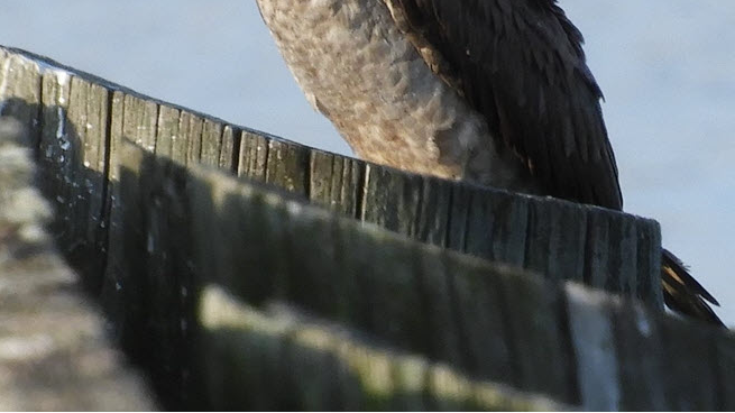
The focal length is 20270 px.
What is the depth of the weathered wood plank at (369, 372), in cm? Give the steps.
Opposite edges: (198, 308), (567, 407)
Physical size ~ 13.6 cm
Apparent size = sqrt((567 - 198)**2 + (407 - 308)**2) = 382 px
Distance from the camera = focal length * physical size / apparent size = 20270 * 13.6 / 382 = 721.7 cm
